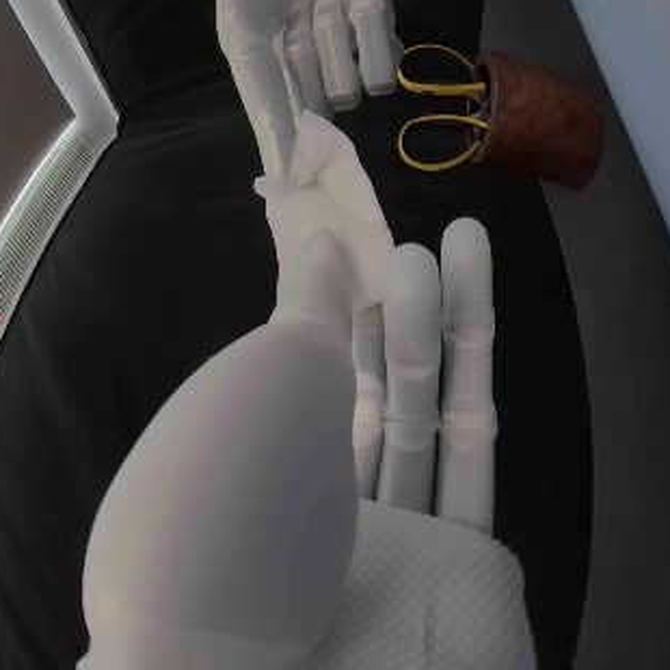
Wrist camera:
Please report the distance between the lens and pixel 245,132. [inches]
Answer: 34.4in.
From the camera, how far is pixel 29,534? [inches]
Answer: I'd estimate 17.0in.
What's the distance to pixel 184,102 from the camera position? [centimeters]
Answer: 107.3cm or so.
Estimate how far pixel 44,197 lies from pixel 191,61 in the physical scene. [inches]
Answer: Close to 33.2in.
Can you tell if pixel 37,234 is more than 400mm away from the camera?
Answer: yep
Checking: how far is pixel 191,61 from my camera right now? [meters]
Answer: It's about 0.964m away.
